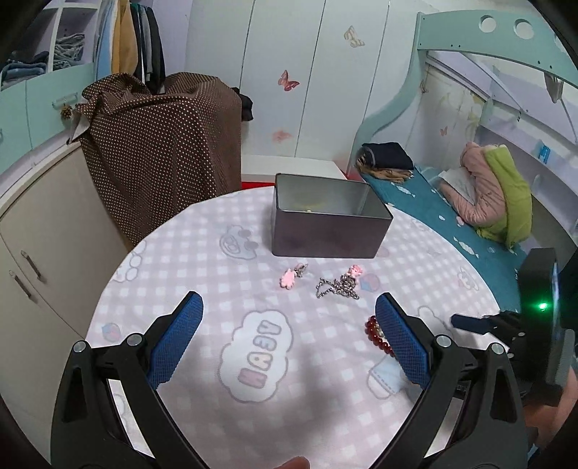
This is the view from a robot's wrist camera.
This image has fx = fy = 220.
Let me check the distance from the grey tin box at (329, 231) to the bed at (415, 202).
1) 106.1 centimetres 2) 252.6 centimetres 3) 389.7 centimetres 4) 163.7 centimetres
1
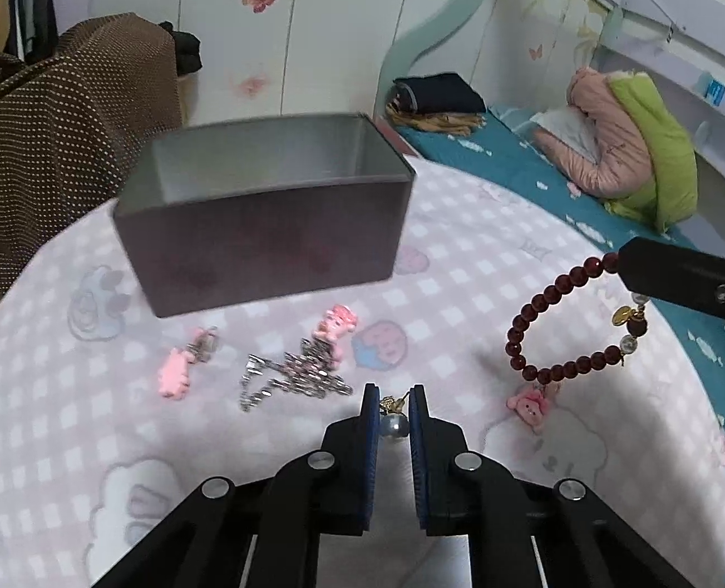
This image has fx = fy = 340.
Let me check the distance from the point at (393, 374) to the pink pig charm at (531, 404).
1) 4.1 centimetres 2) 1.3 centimetres 3) 2.3 centimetres 4) 7.4 centimetres
4
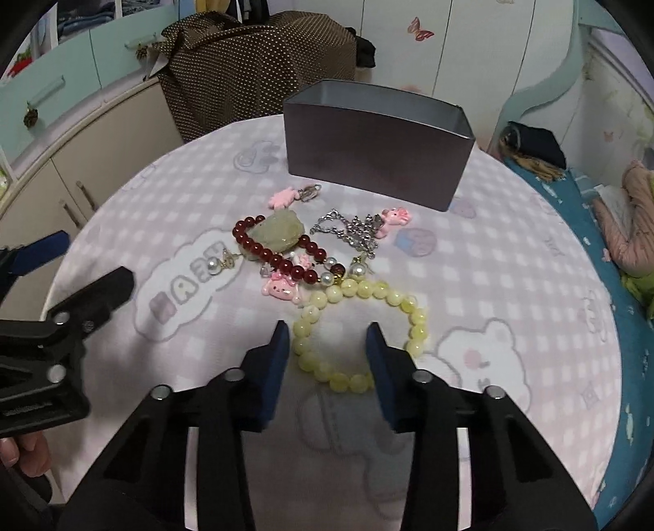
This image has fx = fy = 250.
Let me check the distance from the round tabletop at (511, 294) to the grey metal box at (376, 151).
1) 22.9 centimetres 2) 14.2 centimetres
2
